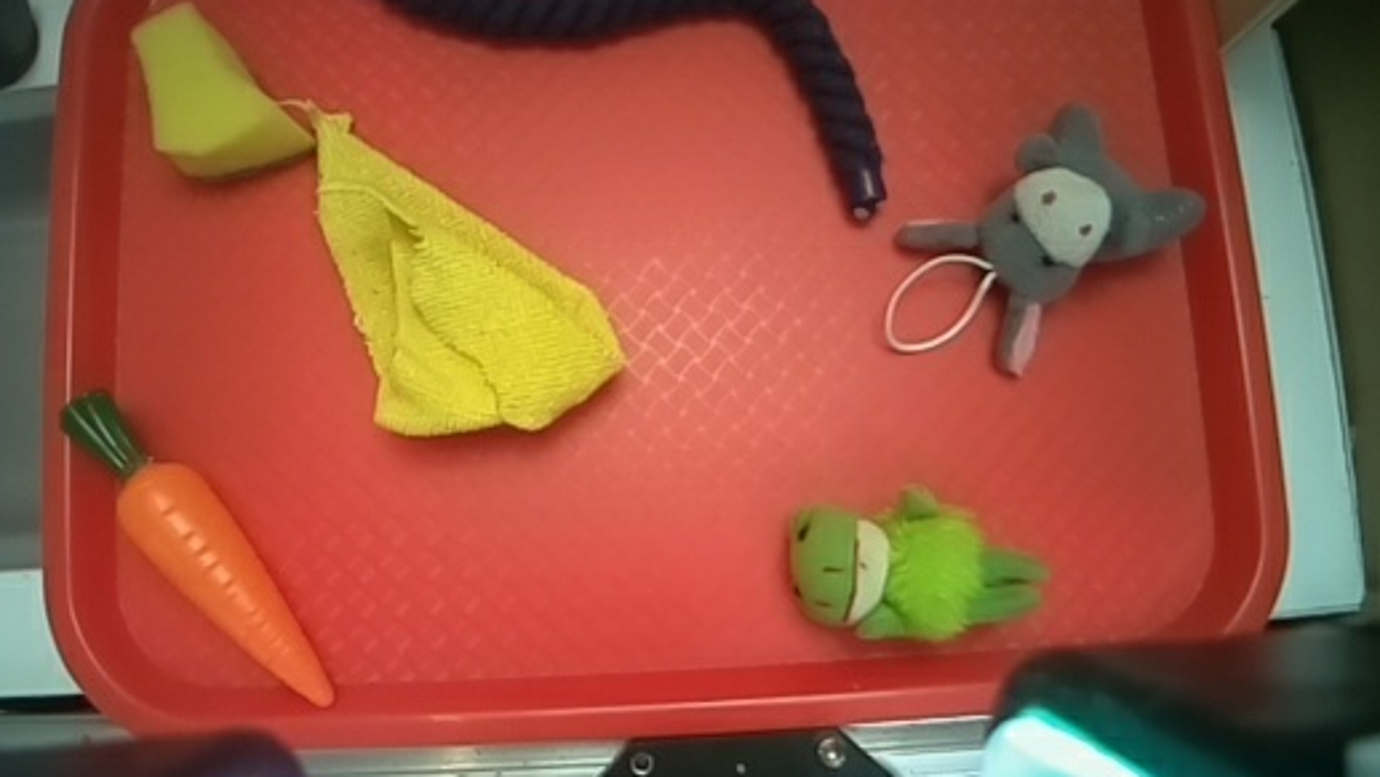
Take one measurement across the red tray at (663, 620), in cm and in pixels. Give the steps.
Physical span ≈ 41.7 cm
Edges: (48, 330), (1253, 263)
Span in pixels = √((1253 − 48)² + (330 − 263)²) = 1207 px
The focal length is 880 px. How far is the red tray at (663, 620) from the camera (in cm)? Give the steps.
Depth = focal length × physical span / span in pixels = 880 × 41.7 / 1207 = 30.4 cm
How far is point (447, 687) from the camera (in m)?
0.290
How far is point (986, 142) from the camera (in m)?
0.314
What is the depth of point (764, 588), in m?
0.297
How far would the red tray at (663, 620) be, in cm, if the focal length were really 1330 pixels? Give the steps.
Depth = focal length × physical span / span in pixels = 1330 × 41.7 / 1207 = 45.9 cm
